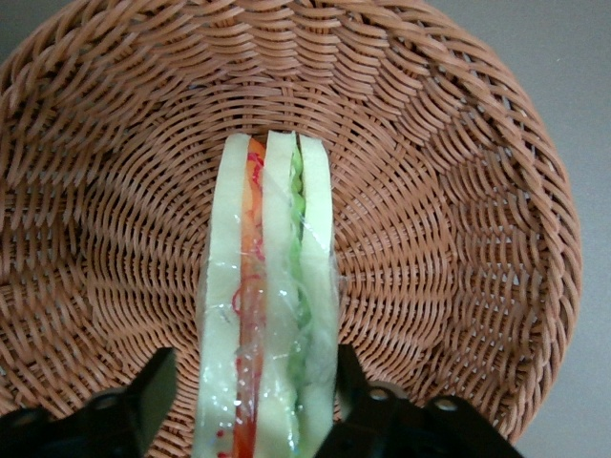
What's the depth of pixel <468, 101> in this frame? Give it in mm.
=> 151 mm.
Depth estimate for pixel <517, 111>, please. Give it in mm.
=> 146 mm.
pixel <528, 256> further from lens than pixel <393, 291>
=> No.
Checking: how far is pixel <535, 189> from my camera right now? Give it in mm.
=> 151 mm.
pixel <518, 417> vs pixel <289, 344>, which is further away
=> Pixel <518, 417>.
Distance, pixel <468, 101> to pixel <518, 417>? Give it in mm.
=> 151 mm.
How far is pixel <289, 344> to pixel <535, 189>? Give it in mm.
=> 117 mm.
